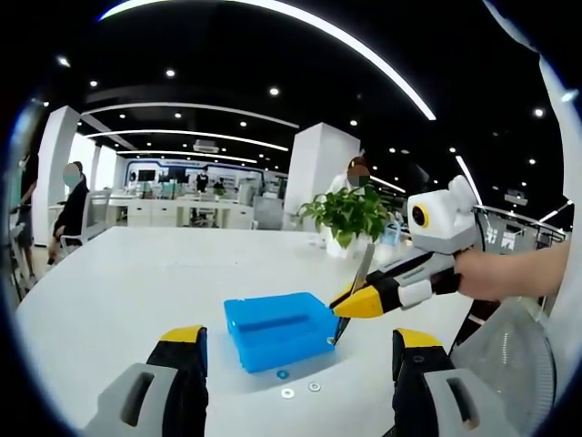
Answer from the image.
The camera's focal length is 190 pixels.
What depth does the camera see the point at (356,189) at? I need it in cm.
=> It's roughly 80.2 cm from the lens.
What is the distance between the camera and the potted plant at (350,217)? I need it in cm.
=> Approximately 72.4 cm.
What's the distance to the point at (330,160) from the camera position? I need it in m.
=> The camera is 2.989 m from the point at (330,160).
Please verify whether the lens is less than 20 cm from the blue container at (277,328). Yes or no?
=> No
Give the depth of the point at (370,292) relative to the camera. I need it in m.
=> Estimated at 0.168 m.
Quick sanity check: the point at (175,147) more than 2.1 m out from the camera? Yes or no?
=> Yes
